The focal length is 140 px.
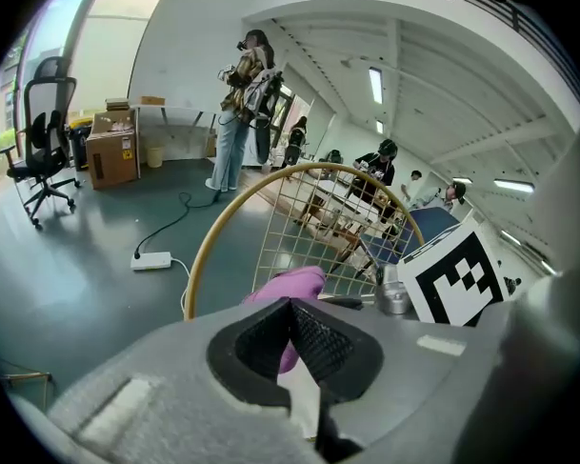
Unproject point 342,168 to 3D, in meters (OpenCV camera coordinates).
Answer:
(0.107, -0.129, 0.268)

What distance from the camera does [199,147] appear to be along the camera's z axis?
5.656 feet

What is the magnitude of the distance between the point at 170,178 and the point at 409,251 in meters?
2.188

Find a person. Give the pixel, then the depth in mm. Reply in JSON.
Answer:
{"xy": [237, 108], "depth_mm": 899}

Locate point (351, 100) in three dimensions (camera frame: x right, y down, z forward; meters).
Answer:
(1.874, -3.918, 3.179)

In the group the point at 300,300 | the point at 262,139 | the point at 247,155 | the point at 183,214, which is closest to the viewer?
the point at 300,300

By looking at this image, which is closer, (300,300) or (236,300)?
(300,300)

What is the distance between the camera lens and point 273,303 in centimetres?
8.7

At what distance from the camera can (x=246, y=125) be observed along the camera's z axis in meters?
1.059

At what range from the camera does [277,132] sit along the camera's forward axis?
3.284 m

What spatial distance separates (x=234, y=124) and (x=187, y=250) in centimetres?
105.9

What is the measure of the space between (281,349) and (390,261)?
0.831 metres

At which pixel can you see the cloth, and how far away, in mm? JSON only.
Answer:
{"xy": [290, 285], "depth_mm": 154}

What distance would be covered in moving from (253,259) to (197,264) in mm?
804

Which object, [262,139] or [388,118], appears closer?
[262,139]

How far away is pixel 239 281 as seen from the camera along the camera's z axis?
0.751 metres

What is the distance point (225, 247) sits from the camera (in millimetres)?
888

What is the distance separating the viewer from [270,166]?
301.1cm

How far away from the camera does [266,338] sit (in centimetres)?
7.2
